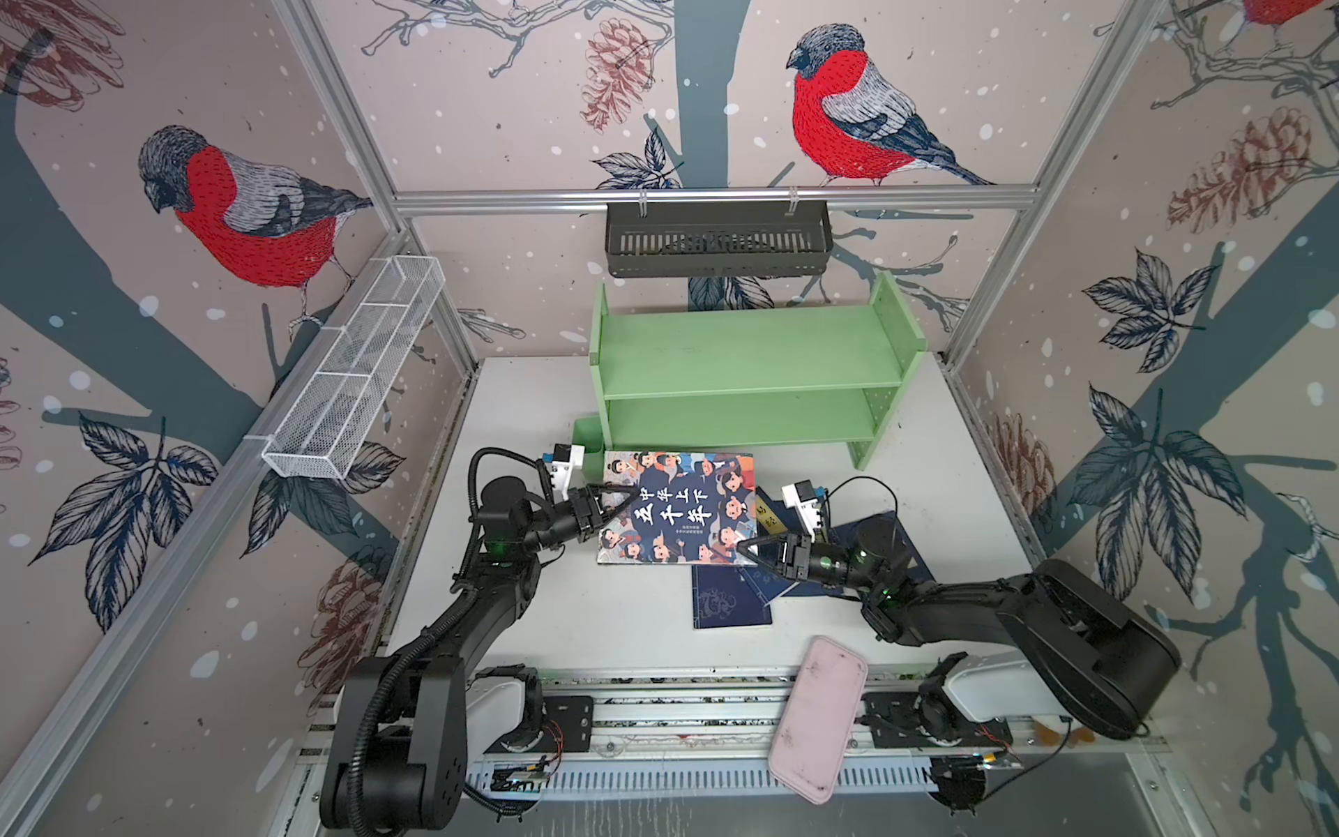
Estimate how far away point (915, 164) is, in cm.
92.7
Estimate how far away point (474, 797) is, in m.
0.686
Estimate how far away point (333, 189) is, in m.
0.817
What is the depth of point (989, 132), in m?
0.878
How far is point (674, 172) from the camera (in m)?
0.943
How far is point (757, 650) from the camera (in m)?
0.817
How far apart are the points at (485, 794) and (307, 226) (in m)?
0.866
